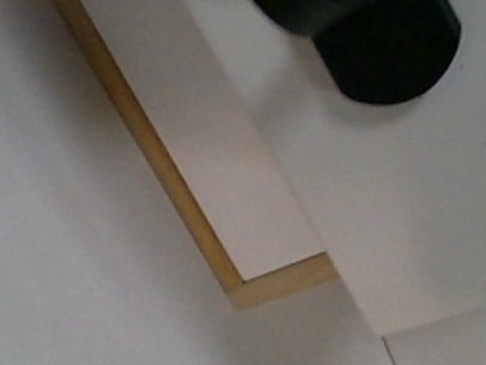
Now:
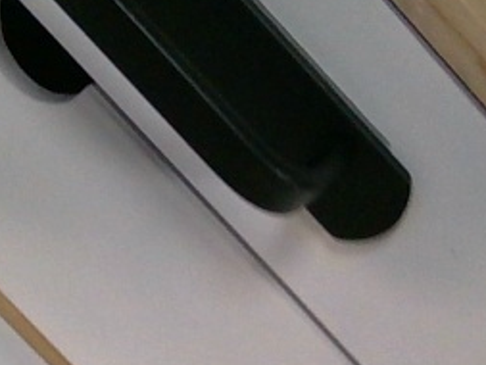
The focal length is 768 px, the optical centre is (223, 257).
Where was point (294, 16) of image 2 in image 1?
out of view
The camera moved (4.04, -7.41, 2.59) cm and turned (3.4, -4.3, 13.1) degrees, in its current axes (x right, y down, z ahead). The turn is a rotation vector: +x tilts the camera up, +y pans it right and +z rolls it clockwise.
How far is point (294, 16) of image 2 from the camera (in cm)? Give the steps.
In image 1: out of view, so can't triangulate
Depth by eye ~ 18.5 cm
